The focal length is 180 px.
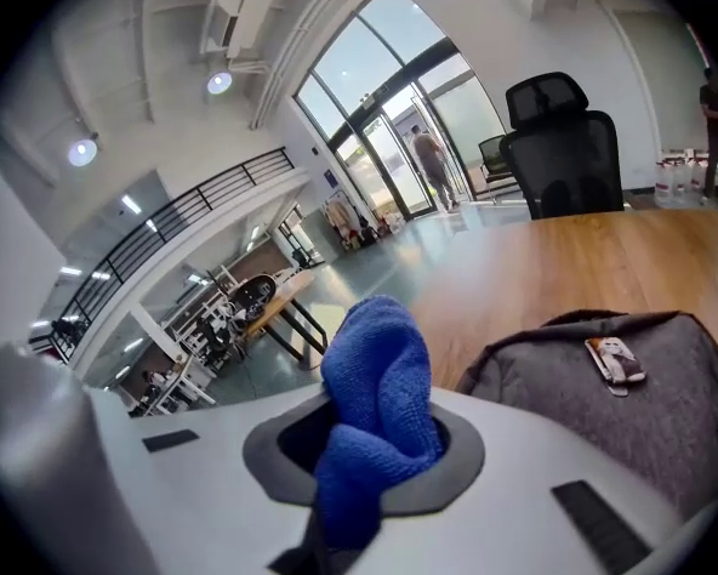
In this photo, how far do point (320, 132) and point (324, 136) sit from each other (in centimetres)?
14.9

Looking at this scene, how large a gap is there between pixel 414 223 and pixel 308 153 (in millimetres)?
3434

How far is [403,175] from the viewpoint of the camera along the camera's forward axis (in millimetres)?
3639

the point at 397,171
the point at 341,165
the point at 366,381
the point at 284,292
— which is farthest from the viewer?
the point at 341,165

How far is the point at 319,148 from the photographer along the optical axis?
4008 mm

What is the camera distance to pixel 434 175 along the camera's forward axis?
3.13m

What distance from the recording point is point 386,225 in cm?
431.9

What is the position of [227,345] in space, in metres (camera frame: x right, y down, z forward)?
(-2.920, 1.262, 3.509)

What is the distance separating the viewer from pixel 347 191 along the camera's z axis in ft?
14.50

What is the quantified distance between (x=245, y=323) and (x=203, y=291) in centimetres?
482.6

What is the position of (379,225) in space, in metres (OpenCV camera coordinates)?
(0.517, -1.637, 4.669)

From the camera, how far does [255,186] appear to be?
4131 millimetres

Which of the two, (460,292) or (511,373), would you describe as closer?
(511,373)

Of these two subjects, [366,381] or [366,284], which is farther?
[366,284]

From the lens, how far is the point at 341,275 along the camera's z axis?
12.673 feet

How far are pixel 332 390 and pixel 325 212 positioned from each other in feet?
18.84

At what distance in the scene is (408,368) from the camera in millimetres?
78
